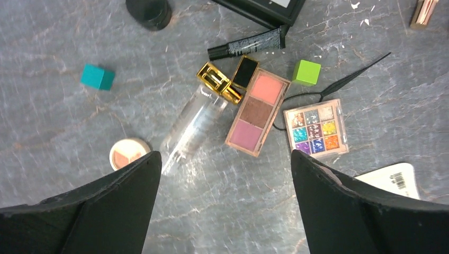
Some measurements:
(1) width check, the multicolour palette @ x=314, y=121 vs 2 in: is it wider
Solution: yes
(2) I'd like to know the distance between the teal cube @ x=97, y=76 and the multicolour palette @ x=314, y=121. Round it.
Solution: That's roughly 11 in.
